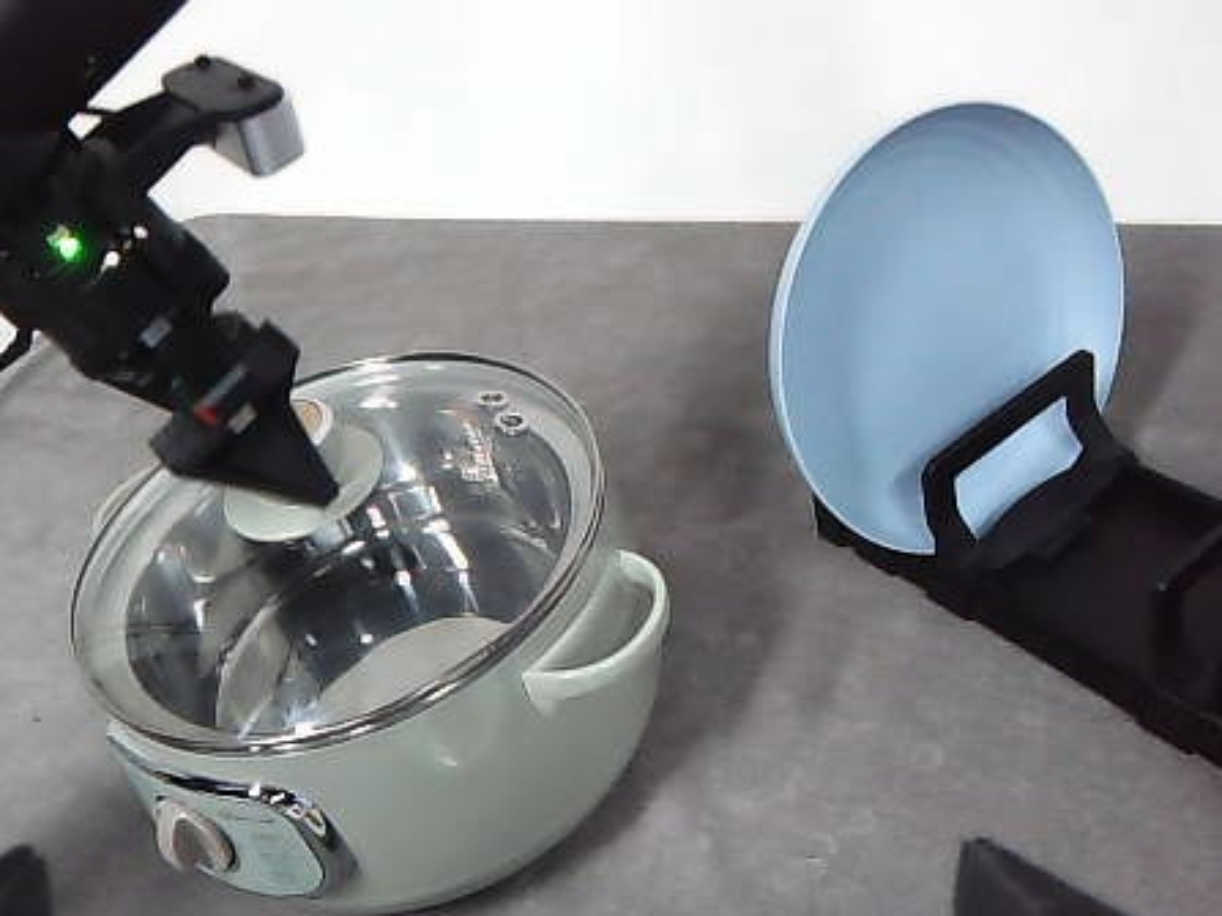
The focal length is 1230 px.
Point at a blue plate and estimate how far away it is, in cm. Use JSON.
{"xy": [955, 263], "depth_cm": 58.0}
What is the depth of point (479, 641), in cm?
62.5
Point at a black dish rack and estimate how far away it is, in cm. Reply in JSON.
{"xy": [1204, 616], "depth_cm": 53.0}
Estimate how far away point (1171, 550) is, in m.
0.568
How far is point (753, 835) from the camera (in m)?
0.530
